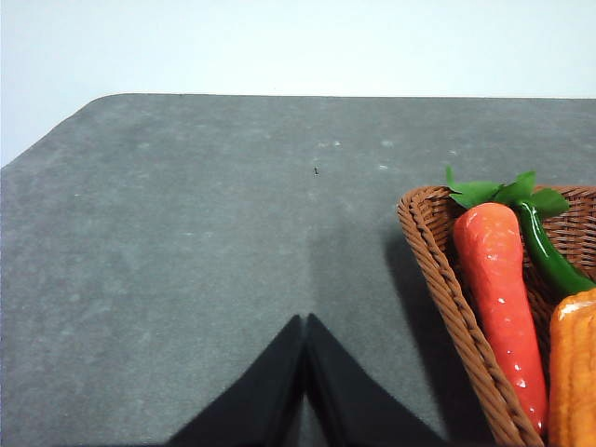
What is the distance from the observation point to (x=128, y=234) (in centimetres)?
37.2

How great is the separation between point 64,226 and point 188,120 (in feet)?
0.953

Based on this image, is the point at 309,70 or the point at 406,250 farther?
the point at 309,70

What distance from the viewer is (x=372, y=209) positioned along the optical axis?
41.7 centimetres

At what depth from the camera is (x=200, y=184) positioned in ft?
1.483

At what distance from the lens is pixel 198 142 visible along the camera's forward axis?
1.809ft

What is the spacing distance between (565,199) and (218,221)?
283 mm

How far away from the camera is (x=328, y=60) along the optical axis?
69.7 centimetres

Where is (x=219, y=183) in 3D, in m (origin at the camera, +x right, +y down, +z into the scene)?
(-0.098, -0.042, 0.455)

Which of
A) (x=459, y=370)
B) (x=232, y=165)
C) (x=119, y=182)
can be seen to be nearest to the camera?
(x=459, y=370)

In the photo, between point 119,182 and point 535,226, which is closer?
point 535,226

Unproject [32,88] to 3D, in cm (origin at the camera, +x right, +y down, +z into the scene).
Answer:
(-46.2, -22.4, 70.5)

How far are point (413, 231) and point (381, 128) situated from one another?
37.4 centimetres

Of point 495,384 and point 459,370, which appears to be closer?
point 495,384

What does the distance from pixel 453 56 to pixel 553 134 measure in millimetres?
212

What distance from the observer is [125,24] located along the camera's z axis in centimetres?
66.0

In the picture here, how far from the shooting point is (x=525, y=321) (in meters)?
0.235

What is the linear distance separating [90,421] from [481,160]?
18.68 inches

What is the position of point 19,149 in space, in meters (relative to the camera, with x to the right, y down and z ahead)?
(-0.521, -0.132, 0.761)

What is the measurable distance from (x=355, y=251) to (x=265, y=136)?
276mm

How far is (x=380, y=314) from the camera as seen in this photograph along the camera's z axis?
0.298 metres

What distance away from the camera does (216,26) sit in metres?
0.665

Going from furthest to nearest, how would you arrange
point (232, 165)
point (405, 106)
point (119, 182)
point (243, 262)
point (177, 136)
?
point (405, 106) > point (177, 136) > point (232, 165) > point (119, 182) > point (243, 262)
